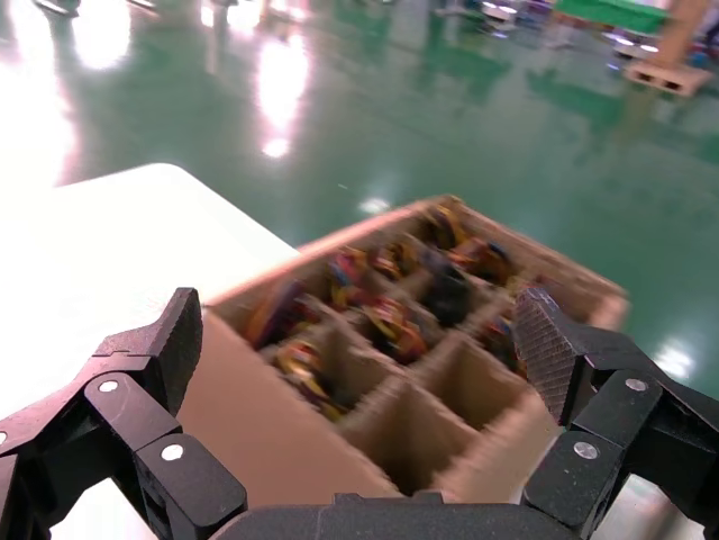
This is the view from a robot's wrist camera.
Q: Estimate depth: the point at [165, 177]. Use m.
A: 1.092 m
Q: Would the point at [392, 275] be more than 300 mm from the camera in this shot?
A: Yes
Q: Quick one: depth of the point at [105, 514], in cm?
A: 52.9 cm
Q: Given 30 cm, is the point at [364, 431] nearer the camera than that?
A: No
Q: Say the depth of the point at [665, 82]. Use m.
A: 5.035 m
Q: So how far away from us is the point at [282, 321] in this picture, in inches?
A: 18.5 in
